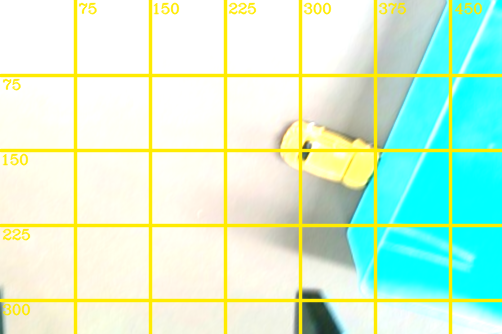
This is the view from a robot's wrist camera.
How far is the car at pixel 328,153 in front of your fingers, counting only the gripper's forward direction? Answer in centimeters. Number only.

37.0

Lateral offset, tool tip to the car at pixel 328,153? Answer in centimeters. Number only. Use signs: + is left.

-16.7

